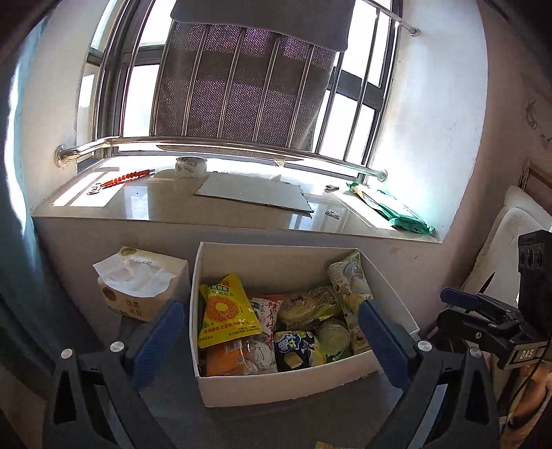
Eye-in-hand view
(1) If I drew a straight line from point column 356, row 231 to point column 205, row 310, how long would it be? Report lengths in centimetres. Format: JSON
Solution: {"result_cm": 36}
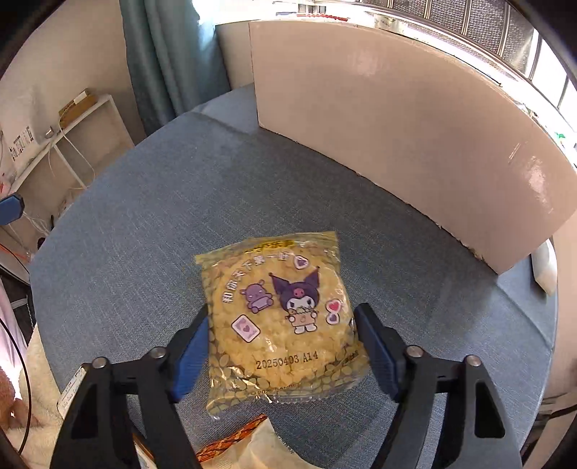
(2) If I drew a straight line from point column 184, row 186 to point column 265, row 178, how long would it be? Report lengths in centimetres. Format: JSON
Solution: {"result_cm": 7}
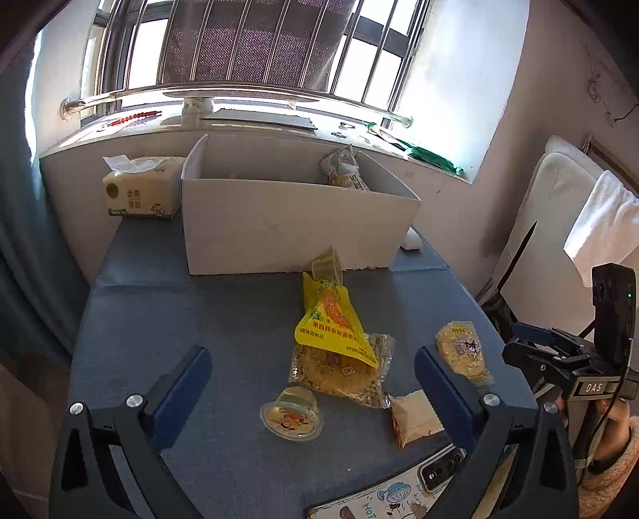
(3) If I drew a straight line from point column 375, row 91 to point column 370, row 296, how long would it be? Report lengths in centimetres. Format: JSON
Solution: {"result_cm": 91}
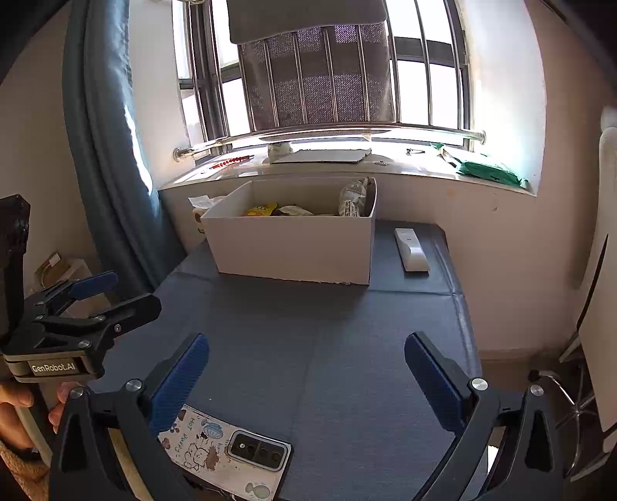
(4) If I drew a straight line from point column 407, row 189 to point column 226, row 106, how long would it be? Report lengths in centimetres. Format: JSON
Solution: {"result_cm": 93}
